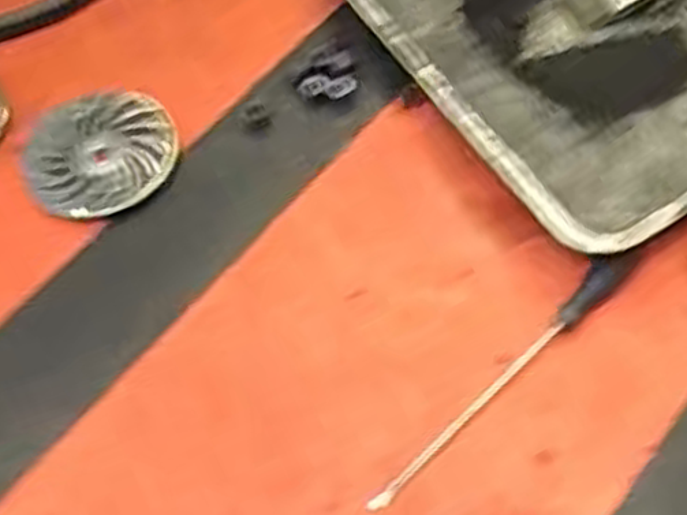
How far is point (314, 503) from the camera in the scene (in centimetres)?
66.0

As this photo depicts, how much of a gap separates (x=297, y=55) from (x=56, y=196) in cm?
22.0

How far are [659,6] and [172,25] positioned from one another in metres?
0.405

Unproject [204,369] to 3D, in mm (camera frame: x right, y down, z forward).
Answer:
(-94, 76, 705)

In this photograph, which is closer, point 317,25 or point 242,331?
point 242,331

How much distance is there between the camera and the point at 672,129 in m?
0.773

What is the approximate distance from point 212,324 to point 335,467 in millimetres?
135

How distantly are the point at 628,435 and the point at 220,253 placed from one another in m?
0.327

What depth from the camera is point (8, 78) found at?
91.5 centimetres

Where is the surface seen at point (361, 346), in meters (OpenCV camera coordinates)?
(0.012, 0.061, 0.710)

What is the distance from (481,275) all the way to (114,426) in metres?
0.271

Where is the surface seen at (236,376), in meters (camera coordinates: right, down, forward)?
(-0.072, 0.080, 0.702)

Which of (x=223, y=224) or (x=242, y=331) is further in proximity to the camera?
(x=223, y=224)

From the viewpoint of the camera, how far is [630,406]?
0.669 metres

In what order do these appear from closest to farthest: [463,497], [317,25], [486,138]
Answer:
1. [463,497]
2. [486,138]
3. [317,25]

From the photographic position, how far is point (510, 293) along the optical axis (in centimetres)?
71.9

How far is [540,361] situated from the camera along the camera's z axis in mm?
688

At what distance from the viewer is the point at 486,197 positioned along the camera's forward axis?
29.57 inches

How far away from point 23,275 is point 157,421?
17.0 cm

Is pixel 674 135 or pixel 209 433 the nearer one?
pixel 209 433

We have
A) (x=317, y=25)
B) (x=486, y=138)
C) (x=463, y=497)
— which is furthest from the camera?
(x=317, y=25)

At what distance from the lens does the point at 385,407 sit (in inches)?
26.96

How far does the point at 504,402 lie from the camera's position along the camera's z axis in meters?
0.680
